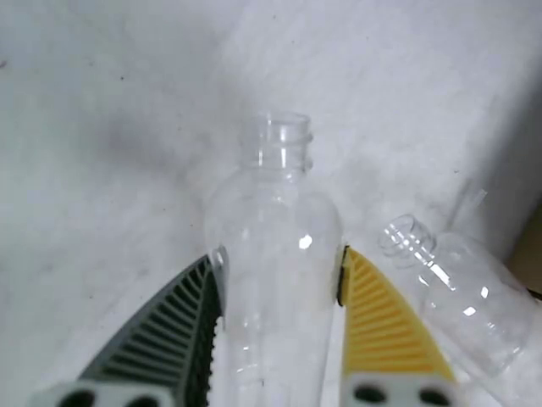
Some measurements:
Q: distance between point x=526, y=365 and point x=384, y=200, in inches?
Around 4.4 in.
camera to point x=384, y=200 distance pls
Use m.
Close to 0.173 m.
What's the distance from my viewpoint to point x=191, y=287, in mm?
Maybe 110 mm.
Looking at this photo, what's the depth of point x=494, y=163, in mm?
Depth: 181 mm.
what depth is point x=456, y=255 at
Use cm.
18.0 cm from the camera.
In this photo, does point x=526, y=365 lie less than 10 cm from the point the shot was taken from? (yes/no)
No
